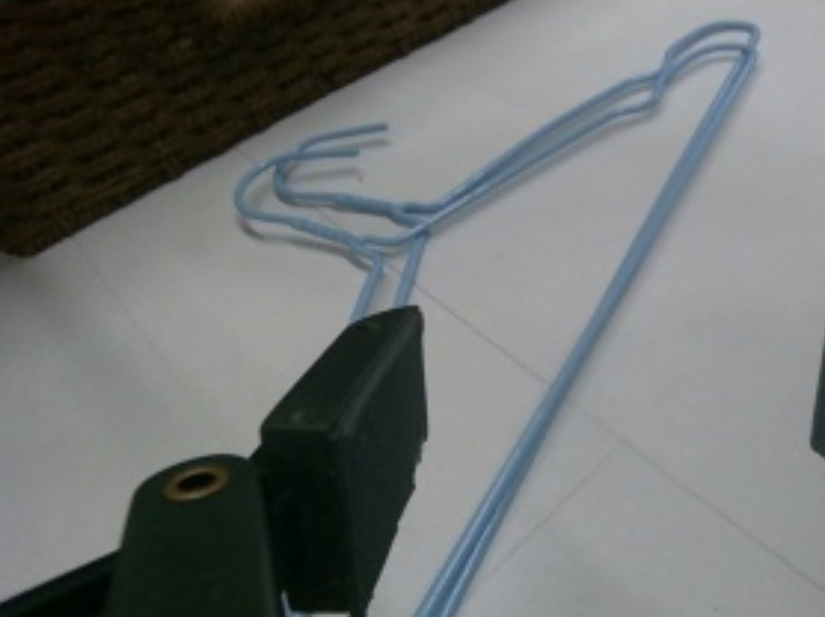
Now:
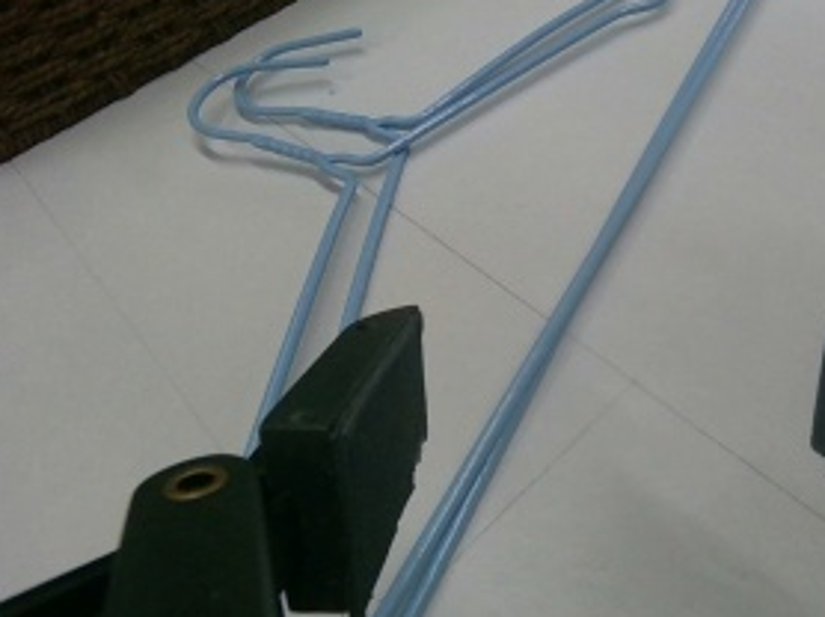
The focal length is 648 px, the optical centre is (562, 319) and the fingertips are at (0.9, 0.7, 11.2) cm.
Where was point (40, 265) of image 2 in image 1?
[99, 330]
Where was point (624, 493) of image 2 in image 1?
[615, 540]
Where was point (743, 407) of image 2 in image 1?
[722, 463]
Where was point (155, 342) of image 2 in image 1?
[203, 402]
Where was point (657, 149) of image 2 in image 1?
[648, 235]
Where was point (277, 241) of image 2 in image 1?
[312, 313]
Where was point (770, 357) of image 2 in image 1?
[749, 418]
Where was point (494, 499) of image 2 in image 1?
[502, 544]
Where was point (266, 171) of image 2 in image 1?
[302, 249]
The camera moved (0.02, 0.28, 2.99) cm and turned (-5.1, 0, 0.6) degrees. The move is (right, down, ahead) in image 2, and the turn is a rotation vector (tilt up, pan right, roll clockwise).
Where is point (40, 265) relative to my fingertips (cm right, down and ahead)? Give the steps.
Match in image 1: (99, 330)
Lens distortion: small
Corrected for the turn = (99, 330) rotated by (5.1, 0, -0.6) degrees = (98, 277)
Disparity in x = 98 - 40 = 58 px
Pixels from centre = 98 - 562 = -464 px
Depth = (focal length * move right - pixels from centre * move ahead) / disparity = (648 * 0.02 - (-464) * 2.99) / 58 = (12.96 - (-1387.36)) / 58 = 1400.32 / 58 = 24.1 cm
Right of the camera ~ -19.7 cm
Down from the camera ~ -2.0 cm
Offset = (right, down, depth) - fingertips = (-19.7, -2.0, 24.1) - (0.9, 0.7, 11.2) = (-20.6, -2.7, 12.9) cm
If I closed now, would that point be between the fingertips? no
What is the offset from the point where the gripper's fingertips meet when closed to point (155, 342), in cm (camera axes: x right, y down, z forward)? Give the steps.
Match in image 1: (203, 402)
Lens distortion: small
Corrected for the turn = (203, 402) rotated by (5.1, 0, -0.6) degrees = (206, 348)
Disparity in x = 206 - 155 = 51 px
Pixels from centre = 206 - 562 = -356 px
Depth = (focal length * move right - pixels from centre * move ahead) / disparity = (648 * 0.02 - (-356) * 2.99) / 51 = (12.96 - (-1064.44)) / 51 = 1077.4 / 51 = 21.1 cm
Right of the camera = (x - centre x) * depth / focal length = (155 - 562) * 21.1 / 648 = -13.3 cm
Down from the camera = (y - centre y) * depth / focal length = (342 - 319) * 21.1 / 648 = 0.7 cm
Offset = (right, down, depth) - fingertips = (-13.3, 0.7, 21.1) - (0.9, 0.7, 11.2) = (-14.2, 0.0, 9.9) cm
If I closed now, would that point be between the fingertips? no
